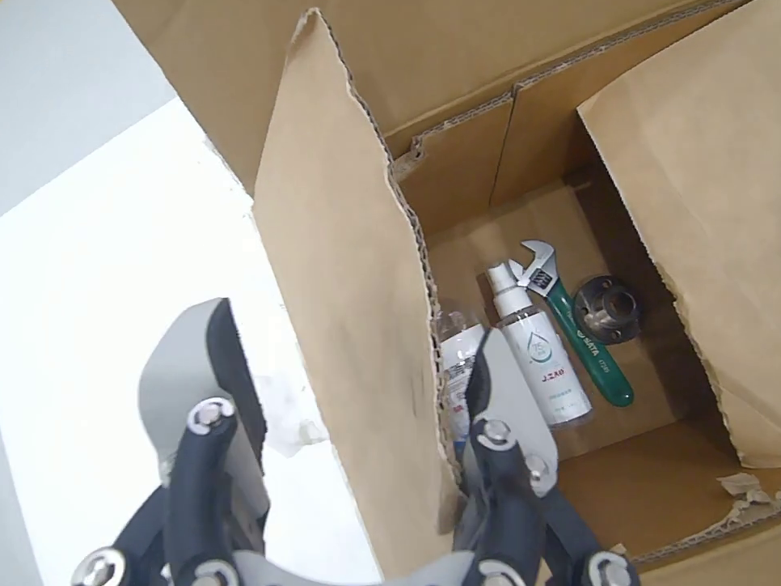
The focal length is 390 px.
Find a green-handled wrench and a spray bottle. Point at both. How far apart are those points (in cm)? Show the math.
Green-handled wrench: at (538, 277), depth ≈ 32.3 cm
Spray bottle: at (528, 330), depth ≈ 29.5 cm
Difference across the image ≈ 5.0 cm
Depth difference = 32.3 − 29.5 = 2.8 cm
Straight-line distance = √(difference across the image² + depth difference²) = √(5.0² + 2.8²) = 5.7 cm
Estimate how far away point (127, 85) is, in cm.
121.4
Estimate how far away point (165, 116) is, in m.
0.436
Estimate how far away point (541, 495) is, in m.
0.083
